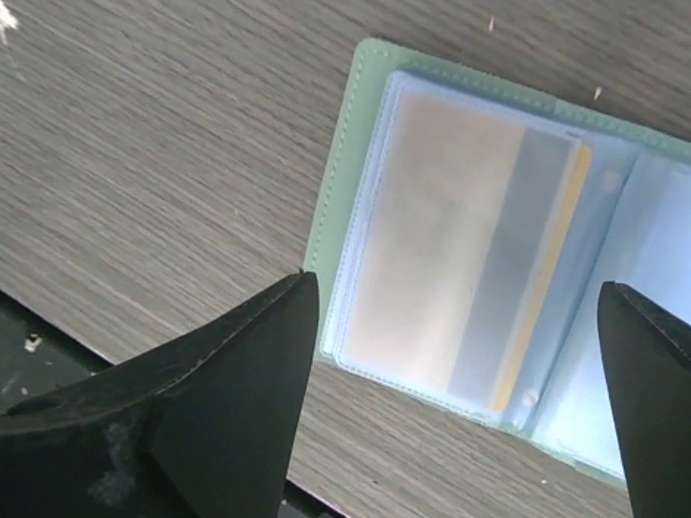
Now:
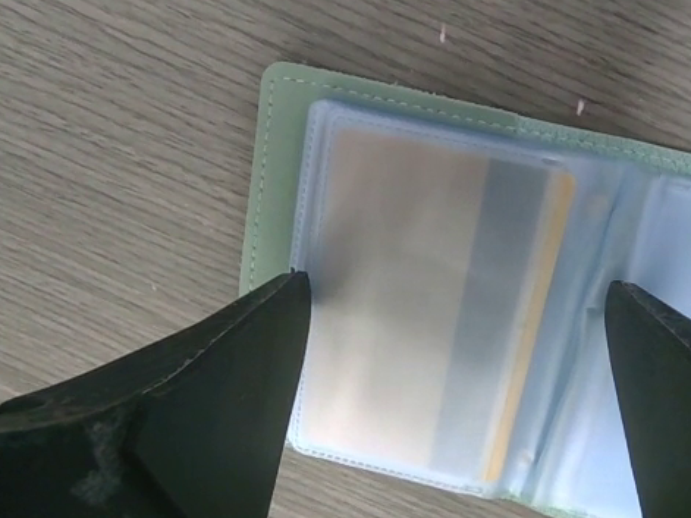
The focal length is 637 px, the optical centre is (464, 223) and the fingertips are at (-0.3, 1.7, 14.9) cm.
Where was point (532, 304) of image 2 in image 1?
[547, 260]
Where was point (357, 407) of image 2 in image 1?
[391, 328]
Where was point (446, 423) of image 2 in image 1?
[465, 353]
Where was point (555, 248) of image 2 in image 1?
[570, 212]
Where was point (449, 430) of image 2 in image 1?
[467, 360]
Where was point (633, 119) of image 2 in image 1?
[642, 107]
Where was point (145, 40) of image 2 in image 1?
[259, 10]
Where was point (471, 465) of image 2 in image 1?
[483, 394]
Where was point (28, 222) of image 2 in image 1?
[147, 149]
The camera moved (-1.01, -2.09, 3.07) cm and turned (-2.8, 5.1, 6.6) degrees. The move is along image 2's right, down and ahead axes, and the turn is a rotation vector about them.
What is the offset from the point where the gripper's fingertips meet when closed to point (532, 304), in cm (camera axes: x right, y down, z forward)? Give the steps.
In image 1: (547, 260)
Lens distortion: small
With the camera's turn undone = (547, 260) rotated by (2.8, -5.1, -6.6) degrees = (492, 222)
Shift in y = 222 − 304 = -82 px
Pixels from centre = 222 − 223 = -1 px
Depth = (focal length × move down − pixels from centre × move ahead) / shift = (637 × (-2.09) − (-1) × 3.07) / (-82) = (-1331.33 − (-3.07)) / (-82) = -1328.26 / (-82) = 16.2 cm
Right of the camera = (x − centre x) × depth / focal length = (532 − 464) × 16.2 / 637 = 1.7 cm
Down from the camera = (y − centre y) × depth / focal length = (304 − 223) × 16.2 / 637 = 2.1 cm
From the fingertips = (right, down, depth) − fingertips = (1.7, 2.1, 16.2) − (-0.3, 1.7, 14.9) = (2.0, 0.4, 1.3) cm
Would closing now pinch that exact spot? maybe
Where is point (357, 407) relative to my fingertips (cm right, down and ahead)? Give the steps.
In image 1: (391, 328)
Lens distortion: small
With the camera's turn undone = (391, 328) rotated by (2.8, -5.1, -6.6) degrees = (345, 308)
Shift in y = 308 − 407 = -99 px
Pixels from centre = 308 − 223 = 85 px
Depth = (focal length × move down − pixels from centre × move ahead) / shift = (637 × (-2.09) − 85 × 3.07) / (-99) = (-1331.33 − 260.95) / (-99) = -1592.28 / (-99) = 16.1 cm
Right of the camera = (x − centre x) × depth / focal length = (357 − 464) × 16.1 / 637 = -2.7 cm
Down from the camera = (y − centre y) × depth / focal length = (407 − 223) × 16.1 / 637 = 4.7 cm
From the fingertips = (right, down, depth) − fingertips = (-2.7, 4.7, 16.1) − (-0.3, 1.7, 14.9) = (-2.4, 3.0, 1.2) cm
Would closing now pinch that exact spot? no
